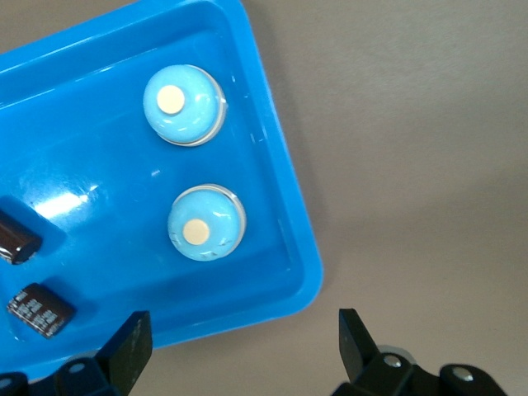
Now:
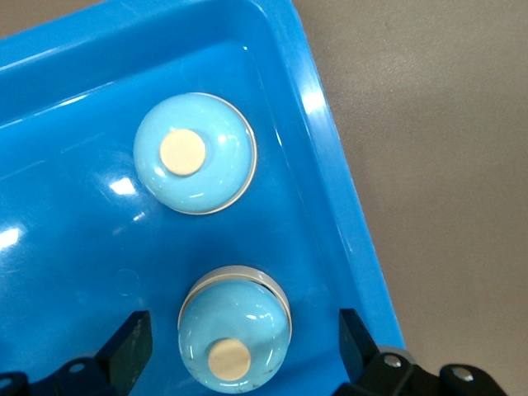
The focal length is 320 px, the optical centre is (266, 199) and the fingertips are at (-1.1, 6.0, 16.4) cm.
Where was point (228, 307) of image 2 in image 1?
[198, 202]
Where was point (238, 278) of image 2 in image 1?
[210, 189]
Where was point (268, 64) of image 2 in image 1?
[230, 46]
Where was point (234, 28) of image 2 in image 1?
[208, 21]
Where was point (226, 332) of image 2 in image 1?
[195, 216]
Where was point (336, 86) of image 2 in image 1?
[280, 61]
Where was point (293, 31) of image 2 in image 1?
[243, 24]
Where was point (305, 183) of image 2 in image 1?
[255, 128]
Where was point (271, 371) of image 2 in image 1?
[224, 245]
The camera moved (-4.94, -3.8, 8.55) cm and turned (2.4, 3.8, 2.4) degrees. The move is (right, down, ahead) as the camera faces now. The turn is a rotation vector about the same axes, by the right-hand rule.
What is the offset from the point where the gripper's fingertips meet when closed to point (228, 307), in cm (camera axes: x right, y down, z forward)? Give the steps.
Same point in image 1: (198, 202)
Lens distortion: small
Without the rotation = (198, 202) rotated by (-2.4, -3.8, -2.4) degrees = (176, 219)
Parallax in y = 219 − 307 = -88 px
Pixels from centre = 219 − 199 = 20 px
Depth = (focal length × move down − pixels from centre × move ahead) ÷ parallax = (320 × (-3.8) − 20 × 8.55) ÷ (-88) = (-1216 − 171) ÷ (-88) = -1387 ÷ (-88) = 15.8 cm
Right of the camera = (x − centre x) × depth ÷ focal length = (228 − 266) × 15.8 ÷ 320 = -1.9 cm
Down from the camera = (y − centre y) × depth ÷ focal length = (307 − 199) × 15.8 ÷ 320 = 5.3 cm
Offset = (right, down, depth) − fingertips = (-1.9, 5.3, 15.8) − (-1.1, 6.0, 16.4) = (-0.8, -0.7, -0.6) cm
If I closed now, would that point be between the fingertips? yes
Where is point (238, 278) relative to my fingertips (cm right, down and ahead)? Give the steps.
Same point in image 1: (210, 189)
Lens distortion: small
Without the rotation = (210, 189) rotated by (-2.4, -3.8, -2.4) degrees = (188, 205)
Parallax in y = 205 − 278 = -73 px
Pixels from centre = 205 − 199 = 6 px
Depth = (focal length × move down − pixels from centre × move ahead) ÷ parallax = (320 × (-3.8) − 6 × 8.55) ÷ (-73) = (-1216 − 51.3) ÷ (-73) = -1267.3 ÷ (-73) = 17.4 cm
Right of the camera = (x − centre x) × depth ÷ focal length = (238 − 266) × 17.4 ÷ 320 = -1.5 cm
Down from the camera = (y − centre y) × depth ÷ focal length = (278 − 199) × 17.4 ÷ 320 = 4.3 cm
Offset = (right, down, depth) − fingertips = (-1.5, 4.3, 17.4) − (-1.1, 6.0, 16.4) = (-0.4, -1.7, 1.0) cm
If I closed now, would that point be between the fingertips? maybe
